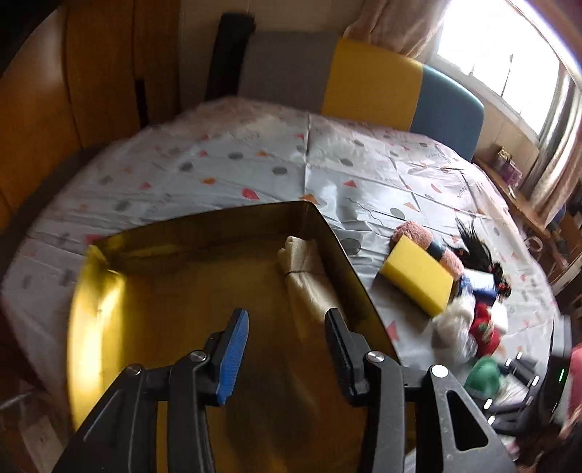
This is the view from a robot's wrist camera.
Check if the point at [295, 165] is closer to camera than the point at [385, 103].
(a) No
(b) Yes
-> b
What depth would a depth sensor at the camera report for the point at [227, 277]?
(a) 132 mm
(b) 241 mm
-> b
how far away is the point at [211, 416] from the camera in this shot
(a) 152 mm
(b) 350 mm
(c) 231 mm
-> a
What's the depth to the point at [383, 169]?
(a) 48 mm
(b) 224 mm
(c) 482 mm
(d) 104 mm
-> c
